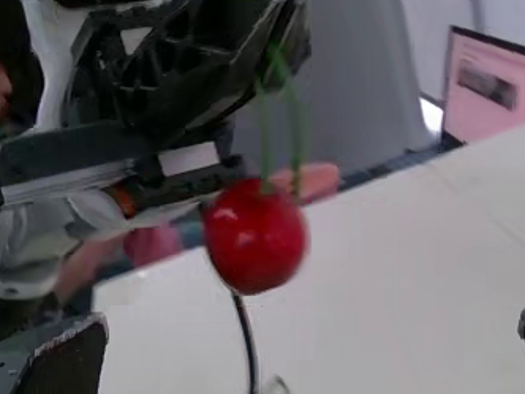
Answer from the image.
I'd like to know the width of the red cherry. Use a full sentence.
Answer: The red cherry is approximately 2.4 centimeters in width.
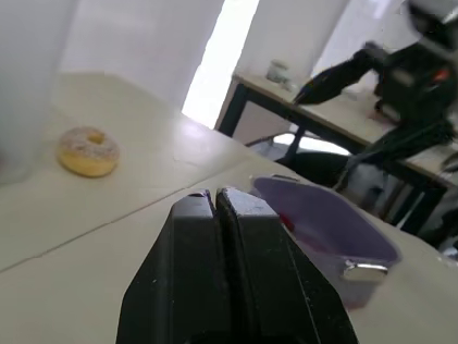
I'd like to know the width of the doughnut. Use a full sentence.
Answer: The doughnut is approximately 7.2 centimeters in width.
